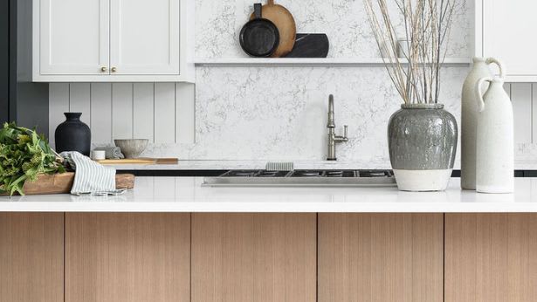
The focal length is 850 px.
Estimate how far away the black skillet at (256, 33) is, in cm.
406.2
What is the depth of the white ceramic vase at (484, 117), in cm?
181.3
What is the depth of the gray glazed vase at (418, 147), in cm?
178.8
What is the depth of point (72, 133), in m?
3.852
